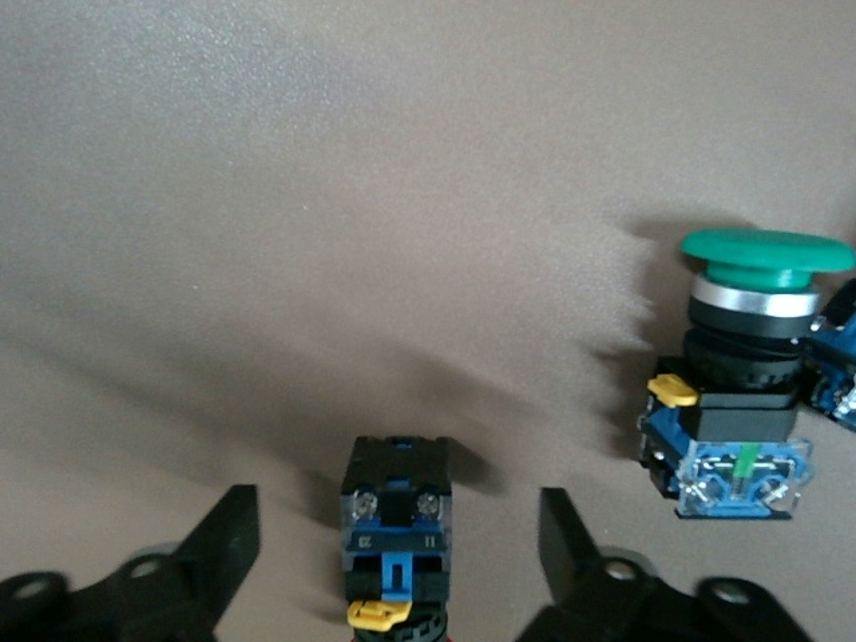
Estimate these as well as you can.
Operator: What is the current distance between the fingertips and the red-capped button? A rough figure will do.
Robot: 3 cm
